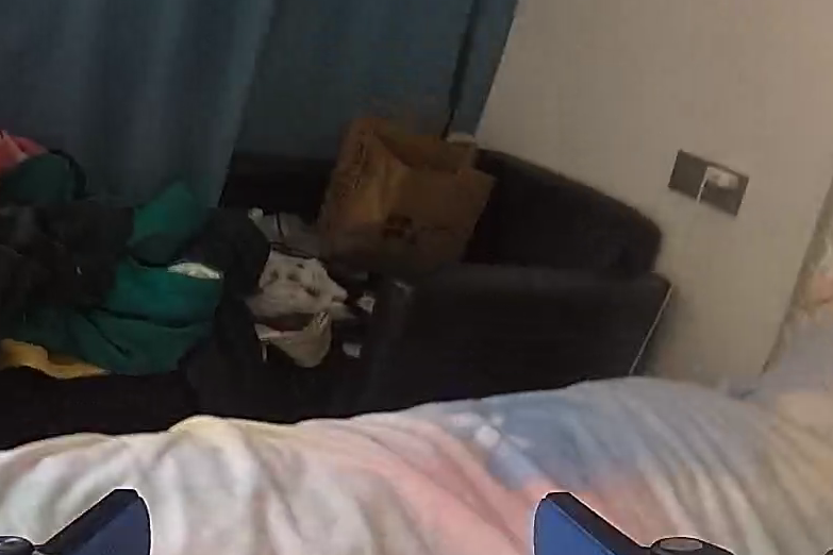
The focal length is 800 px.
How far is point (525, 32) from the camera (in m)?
1.749
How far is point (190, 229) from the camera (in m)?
1.078
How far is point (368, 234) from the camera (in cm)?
148.2
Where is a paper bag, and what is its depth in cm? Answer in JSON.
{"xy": [404, 200], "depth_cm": 143.5}
